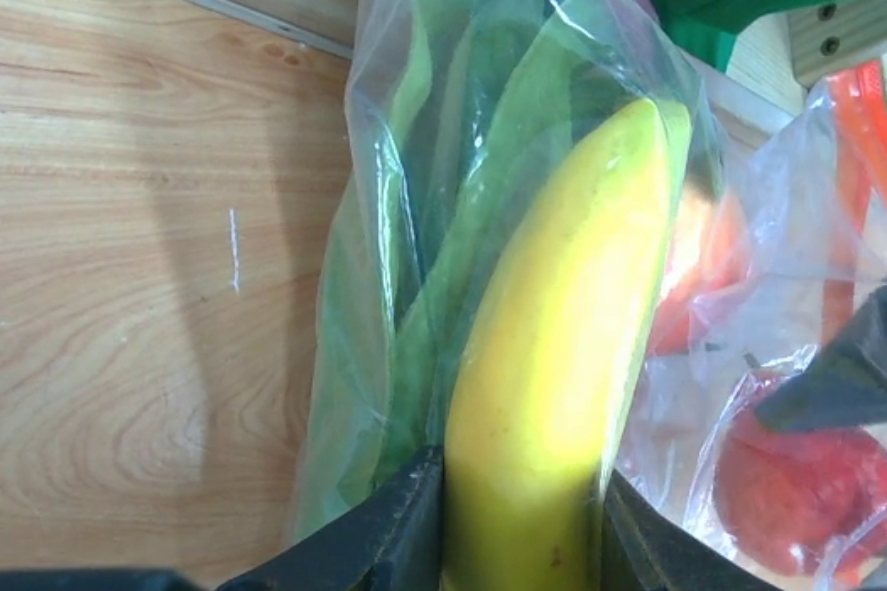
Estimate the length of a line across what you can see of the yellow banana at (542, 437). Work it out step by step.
Physical size ≈ 3.4 cm
Edge pixels: (446, 425), (615, 446)
Size in the image = √((615 − 446)² + (446 − 425)²) = 170 px
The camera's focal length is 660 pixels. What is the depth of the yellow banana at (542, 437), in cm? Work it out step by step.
Depth = focal length × physical size / size in the image = 660 × 3.4 / 170 = 13.2 cm
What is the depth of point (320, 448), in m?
0.167
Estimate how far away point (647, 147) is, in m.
0.132
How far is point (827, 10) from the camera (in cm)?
40.2
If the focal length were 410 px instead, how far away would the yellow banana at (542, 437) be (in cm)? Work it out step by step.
Depth = focal length × physical size / size in the image = 410 × 3.4 / 170 = 8.2 cm
